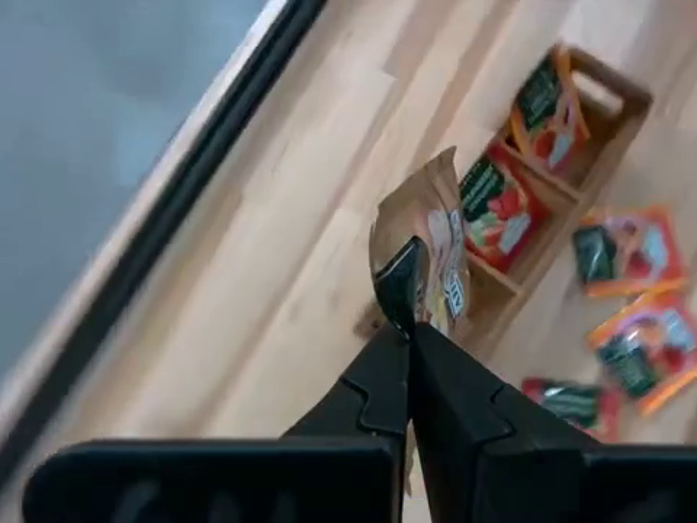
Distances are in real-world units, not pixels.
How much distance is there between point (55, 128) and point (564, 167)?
1.393 m

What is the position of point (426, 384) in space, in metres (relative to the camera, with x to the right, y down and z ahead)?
(0.014, 0.022, 0.082)

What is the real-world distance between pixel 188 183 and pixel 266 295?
0.333 ft

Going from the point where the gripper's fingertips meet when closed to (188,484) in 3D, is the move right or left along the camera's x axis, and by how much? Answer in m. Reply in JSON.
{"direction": "left", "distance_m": 0.028}

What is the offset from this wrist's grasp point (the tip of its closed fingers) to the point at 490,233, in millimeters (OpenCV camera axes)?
(81, -40, 208)

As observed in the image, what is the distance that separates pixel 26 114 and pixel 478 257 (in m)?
1.456

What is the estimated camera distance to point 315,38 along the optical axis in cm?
39.1

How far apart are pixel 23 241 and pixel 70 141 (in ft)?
0.956

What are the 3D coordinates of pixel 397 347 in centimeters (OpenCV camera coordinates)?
(0.9, 1.6, 8.8)

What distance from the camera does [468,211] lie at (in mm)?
307

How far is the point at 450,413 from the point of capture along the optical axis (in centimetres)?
6.9

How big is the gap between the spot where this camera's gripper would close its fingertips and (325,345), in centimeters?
23.3

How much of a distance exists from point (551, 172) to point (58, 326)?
367mm

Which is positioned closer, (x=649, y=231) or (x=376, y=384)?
(x=376, y=384)

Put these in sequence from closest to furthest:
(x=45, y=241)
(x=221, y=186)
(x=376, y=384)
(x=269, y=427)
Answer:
(x=376, y=384) < (x=269, y=427) < (x=221, y=186) < (x=45, y=241)

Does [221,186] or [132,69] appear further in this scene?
[132,69]

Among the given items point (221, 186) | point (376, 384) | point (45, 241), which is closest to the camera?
point (376, 384)

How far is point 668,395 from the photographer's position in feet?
1.030

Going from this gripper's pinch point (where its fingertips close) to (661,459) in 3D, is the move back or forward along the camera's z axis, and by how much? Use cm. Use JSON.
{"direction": "back", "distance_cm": 7.5}

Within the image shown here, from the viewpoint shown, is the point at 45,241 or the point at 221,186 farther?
the point at 45,241

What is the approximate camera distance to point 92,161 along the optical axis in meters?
1.289

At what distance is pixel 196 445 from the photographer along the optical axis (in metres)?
0.036

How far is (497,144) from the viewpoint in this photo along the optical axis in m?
0.305

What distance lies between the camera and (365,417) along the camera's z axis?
0.207ft

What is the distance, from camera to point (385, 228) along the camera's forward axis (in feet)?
0.356

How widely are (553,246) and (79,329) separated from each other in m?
0.326

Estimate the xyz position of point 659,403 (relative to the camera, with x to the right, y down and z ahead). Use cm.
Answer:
(21.7, 9.9, 31.3)
